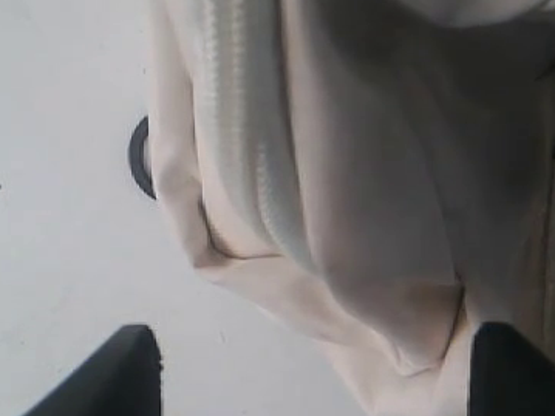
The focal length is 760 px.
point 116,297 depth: 267 mm
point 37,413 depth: 92 mm
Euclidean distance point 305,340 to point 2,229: 111 mm
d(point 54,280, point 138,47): 84 mm
